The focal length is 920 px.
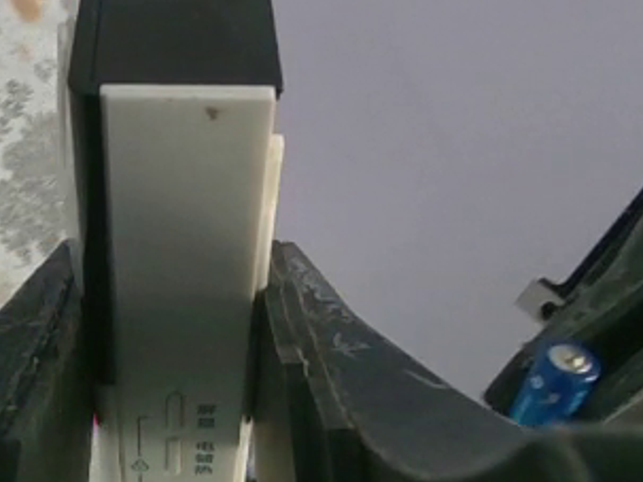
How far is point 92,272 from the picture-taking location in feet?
0.360

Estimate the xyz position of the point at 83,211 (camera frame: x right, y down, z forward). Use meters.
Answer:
(-0.028, -0.003, 0.103)

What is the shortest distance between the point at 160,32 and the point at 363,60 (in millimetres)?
735

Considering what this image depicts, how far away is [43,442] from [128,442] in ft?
0.205

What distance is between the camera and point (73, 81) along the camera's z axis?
0.300ft

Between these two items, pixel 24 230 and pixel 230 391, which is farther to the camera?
pixel 24 230

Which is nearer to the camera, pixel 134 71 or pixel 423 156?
pixel 134 71

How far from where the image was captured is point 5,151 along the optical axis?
0.605 metres

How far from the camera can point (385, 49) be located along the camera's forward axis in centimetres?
81.2

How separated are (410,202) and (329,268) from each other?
10.4 cm

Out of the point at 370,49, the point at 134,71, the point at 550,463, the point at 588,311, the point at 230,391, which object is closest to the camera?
the point at 550,463

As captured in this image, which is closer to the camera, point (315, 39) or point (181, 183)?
point (181, 183)

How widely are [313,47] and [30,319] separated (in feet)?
2.438

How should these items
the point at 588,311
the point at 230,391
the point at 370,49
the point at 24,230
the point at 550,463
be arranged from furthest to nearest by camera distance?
the point at 370,49 > the point at 24,230 > the point at 588,311 > the point at 230,391 > the point at 550,463

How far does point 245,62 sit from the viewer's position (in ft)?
0.318

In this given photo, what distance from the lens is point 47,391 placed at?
85 millimetres

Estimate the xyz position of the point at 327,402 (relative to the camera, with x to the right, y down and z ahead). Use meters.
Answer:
(0.000, 0.014, 0.084)

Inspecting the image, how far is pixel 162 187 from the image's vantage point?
10.0 cm

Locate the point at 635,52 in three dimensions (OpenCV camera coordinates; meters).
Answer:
(0.256, -0.158, 0.781)

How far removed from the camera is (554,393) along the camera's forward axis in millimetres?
189

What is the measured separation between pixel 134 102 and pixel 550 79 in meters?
0.750

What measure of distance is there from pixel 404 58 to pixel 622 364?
0.638m

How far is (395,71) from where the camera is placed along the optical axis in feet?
2.682
